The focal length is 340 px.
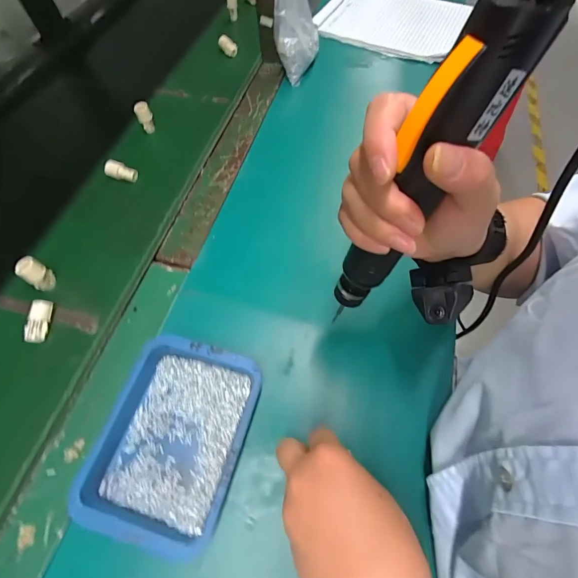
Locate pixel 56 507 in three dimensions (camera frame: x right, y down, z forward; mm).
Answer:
(-195, 181, 299)

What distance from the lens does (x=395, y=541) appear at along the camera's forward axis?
203mm

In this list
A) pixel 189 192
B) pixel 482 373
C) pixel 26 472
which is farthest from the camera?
pixel 189 192

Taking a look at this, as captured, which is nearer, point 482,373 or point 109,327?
point 482,373

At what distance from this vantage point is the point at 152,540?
27.3 cm

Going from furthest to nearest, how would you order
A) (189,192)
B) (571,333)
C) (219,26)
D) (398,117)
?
(219,26), (189,192), (571,333), (398,117)

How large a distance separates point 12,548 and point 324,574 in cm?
26.4

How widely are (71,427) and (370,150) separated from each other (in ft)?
1.159

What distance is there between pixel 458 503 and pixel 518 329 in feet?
0.451

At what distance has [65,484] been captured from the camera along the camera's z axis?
0.305 m

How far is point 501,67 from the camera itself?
0.414 feet

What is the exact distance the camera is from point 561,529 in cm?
16.4

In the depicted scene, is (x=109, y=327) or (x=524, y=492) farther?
(x=109, y=327)

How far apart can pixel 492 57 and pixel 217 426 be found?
325 millimetres

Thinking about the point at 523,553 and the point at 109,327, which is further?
the point at 109,327

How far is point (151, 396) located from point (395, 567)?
0.794 ft

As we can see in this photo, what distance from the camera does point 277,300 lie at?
450 mm

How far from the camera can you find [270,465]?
1.032 ft

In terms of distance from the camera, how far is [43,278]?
391 millimetres

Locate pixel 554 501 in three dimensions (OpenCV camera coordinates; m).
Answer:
(0.131, 0.104, 0.171)

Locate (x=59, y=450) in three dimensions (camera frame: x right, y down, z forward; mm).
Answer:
(-206, 144, 318)

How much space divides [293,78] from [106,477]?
1.987 feet

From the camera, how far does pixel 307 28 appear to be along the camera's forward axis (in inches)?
21.99
